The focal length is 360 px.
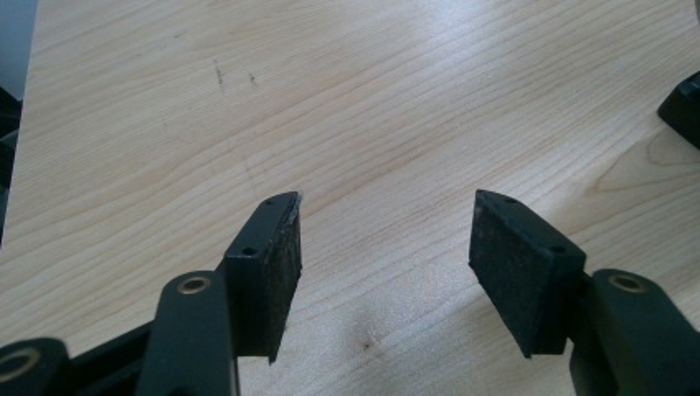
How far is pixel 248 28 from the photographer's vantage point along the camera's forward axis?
0.884ft

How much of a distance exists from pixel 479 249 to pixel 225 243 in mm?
122

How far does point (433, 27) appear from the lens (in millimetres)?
229

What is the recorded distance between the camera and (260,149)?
20.3 centimetres

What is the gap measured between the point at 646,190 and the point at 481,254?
0.100m

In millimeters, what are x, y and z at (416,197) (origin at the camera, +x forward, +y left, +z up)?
(168, -31, 0)

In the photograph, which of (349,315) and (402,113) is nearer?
(349,315)

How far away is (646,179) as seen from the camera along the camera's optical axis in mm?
151

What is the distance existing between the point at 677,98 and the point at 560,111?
1.73 inches

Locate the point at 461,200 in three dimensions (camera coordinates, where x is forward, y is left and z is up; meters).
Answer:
(0.163, -0.050, -0.001)

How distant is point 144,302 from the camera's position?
167mm

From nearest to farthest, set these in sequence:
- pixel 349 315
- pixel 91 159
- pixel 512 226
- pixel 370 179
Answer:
1. pixel 512 226
2. pixel 349 315
3. pixel 370 179
4. pixel 91 159

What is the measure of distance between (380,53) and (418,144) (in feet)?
0.256

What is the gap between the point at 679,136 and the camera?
15.8 centimetres

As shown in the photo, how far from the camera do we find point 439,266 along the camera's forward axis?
15.0 cm

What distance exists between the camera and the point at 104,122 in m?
0.244

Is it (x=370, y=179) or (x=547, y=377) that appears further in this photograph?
(x=370, y=179)
